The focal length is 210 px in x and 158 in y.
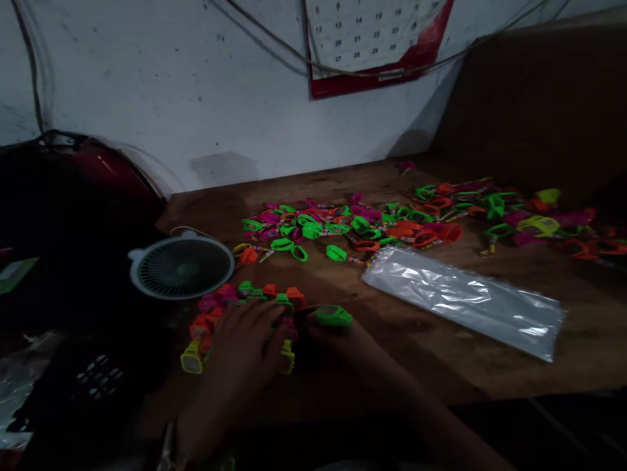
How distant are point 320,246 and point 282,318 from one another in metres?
0.280

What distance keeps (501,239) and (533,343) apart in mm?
275

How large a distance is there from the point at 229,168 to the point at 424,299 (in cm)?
84.8

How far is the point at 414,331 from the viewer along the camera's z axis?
0.379 metres

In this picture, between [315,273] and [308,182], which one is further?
[308,182]

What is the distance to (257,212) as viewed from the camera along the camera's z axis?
2.213 ft

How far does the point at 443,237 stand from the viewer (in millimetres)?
529

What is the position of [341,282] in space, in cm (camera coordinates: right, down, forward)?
(5.7, 13.4, 45.0)

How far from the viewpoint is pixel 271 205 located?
0.664 meters

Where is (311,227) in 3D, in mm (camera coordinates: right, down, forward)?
(-7, -28, 546)

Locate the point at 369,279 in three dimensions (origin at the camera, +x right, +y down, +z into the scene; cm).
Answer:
(11.5, 12.2, 45.2)

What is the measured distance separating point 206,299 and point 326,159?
0.804 m

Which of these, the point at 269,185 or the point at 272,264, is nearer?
the point at 272,264

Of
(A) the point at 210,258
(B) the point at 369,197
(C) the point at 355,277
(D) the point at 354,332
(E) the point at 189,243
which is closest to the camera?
(D) the point at 354,332

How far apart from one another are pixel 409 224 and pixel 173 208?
801mm

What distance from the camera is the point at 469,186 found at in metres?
0.666

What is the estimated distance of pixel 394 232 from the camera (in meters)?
0.529

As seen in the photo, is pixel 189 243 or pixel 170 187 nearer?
pixel 189 243

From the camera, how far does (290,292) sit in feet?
1.067

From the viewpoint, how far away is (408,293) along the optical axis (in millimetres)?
425

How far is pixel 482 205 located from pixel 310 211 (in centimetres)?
44.9

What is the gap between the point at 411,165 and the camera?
2.772 ft

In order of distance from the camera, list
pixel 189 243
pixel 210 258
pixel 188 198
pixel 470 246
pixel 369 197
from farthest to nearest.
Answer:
pixel 188 198 → pixel 369 197 → pixel 470 246 → pixel 210 258 → pixel 189 243
